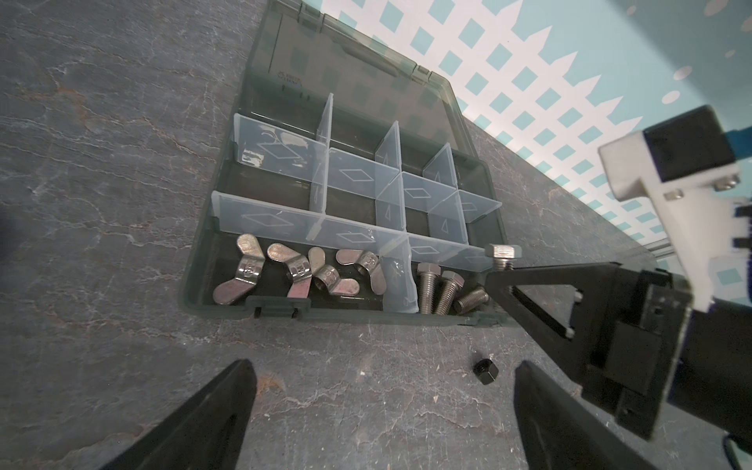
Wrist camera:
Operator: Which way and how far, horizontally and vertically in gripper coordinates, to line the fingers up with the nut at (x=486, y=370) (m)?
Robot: right 0.107; down 0.148
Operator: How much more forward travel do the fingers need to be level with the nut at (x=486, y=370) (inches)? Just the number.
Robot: 4.4
